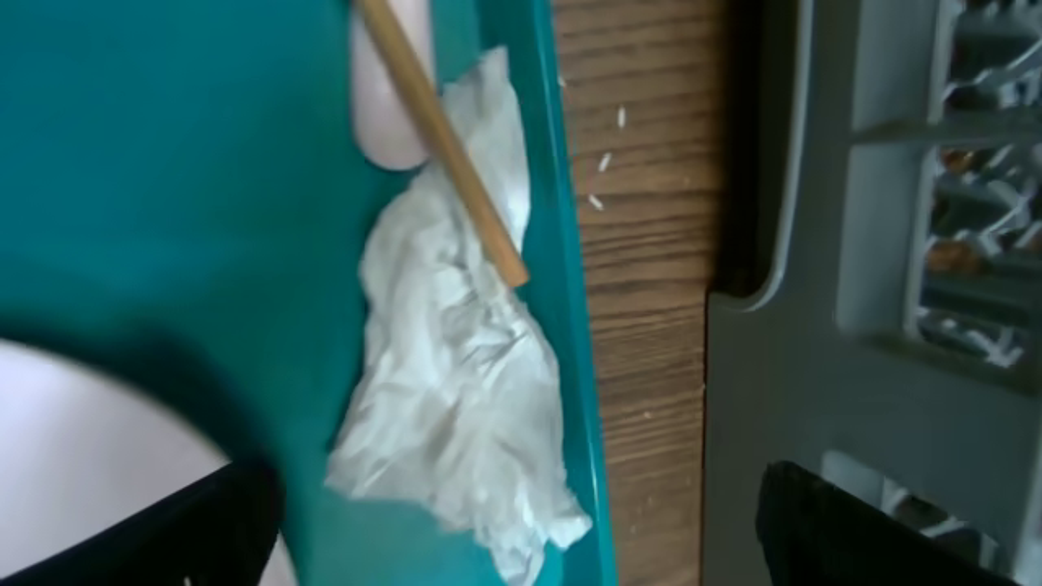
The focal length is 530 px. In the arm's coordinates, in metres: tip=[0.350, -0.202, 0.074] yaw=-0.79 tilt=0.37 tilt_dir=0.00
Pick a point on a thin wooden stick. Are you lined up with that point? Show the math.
Thin wooden stick: pixel (417, 95)
Going straight down, the gripper lands at: (468, 377)
Error right in the picture ~ -0.012 m
Error up in the picture ~ 0.075 m
Picture right, in the arm's axes = (cos(yaw), sin(yaw)) = (cos(-0.79), sin(-0.79)) = (0.704, -0.710)
Picture up, in the arm's axes = (-sin(yaw), cos(yaw)) = (0.710, 0.704)
Move = error right * picture right + error up * picture up = -0.012 * (0.704, -0.710) + 0.075 * (0.710, 0.704) = (0.045, 0.061) m
Goal = tip + move = (0.350, -0.202) + (0.045, 0.061) = (0.395, -0.141) m
Distance to move = sqrt(0.045**2 + 0.061**2) = 0.076 m
Lined up (within 0.02 m)? 0.076 >= 0.02, so no
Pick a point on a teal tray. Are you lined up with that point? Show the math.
Teal tray: pixel (192, 192)
Going straight down, the gripper lands at: (468, 377)
Error right in the picture ~ -0.070 m
Error up in the picture ~ 0.049 m
Picture right, in the arm's axes = (cos(yaw), sin(yaw)) = (cos(-0.79), sin(-0.79)) = (0.704, -0.710)
Picture up, in the arm's axes = (-sin(yaw), cos(yaw)) = (0.710, 0.704)
Move = error right * picture right + error up * picture up = -0.070 * (0.704, -0.710) + 0.049 * (0.710, 0.704) = (-0.014, 0.084) m
Goal = tip + move = (0.350, -0.202) + (-0.014, 0.084) = (0.336, -0.118) m
Distance to move = sqrt((-0.014)**2 + 0.084**2) = 0.085 m
Lined up (within 0.02 m)? 0.085 >= 0.02, so no
